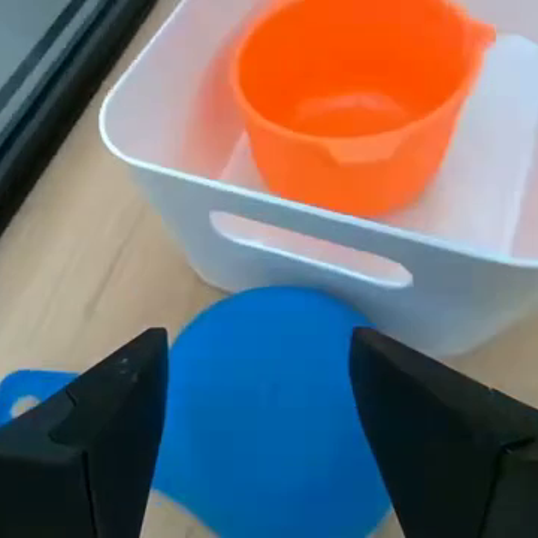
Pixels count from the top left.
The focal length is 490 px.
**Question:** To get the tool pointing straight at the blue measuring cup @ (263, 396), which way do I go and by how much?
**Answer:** right by 0.003 metres and down by 0.020 metres

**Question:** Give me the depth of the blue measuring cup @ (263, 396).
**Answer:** approximately 0.130 metres

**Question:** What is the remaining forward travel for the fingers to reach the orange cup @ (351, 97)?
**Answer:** approximately 0.129 metres

